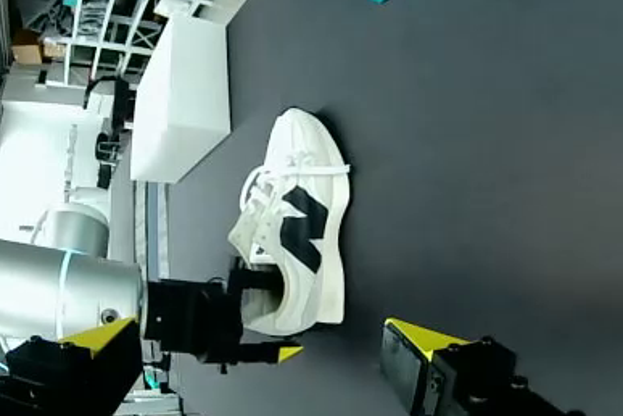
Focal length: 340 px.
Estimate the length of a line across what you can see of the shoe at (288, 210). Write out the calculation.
True size ≈ 28.3 cm
Endpoints: (284, 335), (293, 109)
Size in the image = √((293 − 284)² + (335 − 109)²) = 226 px
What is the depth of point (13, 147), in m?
3.924
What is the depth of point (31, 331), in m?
0.239
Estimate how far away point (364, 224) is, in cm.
38.0
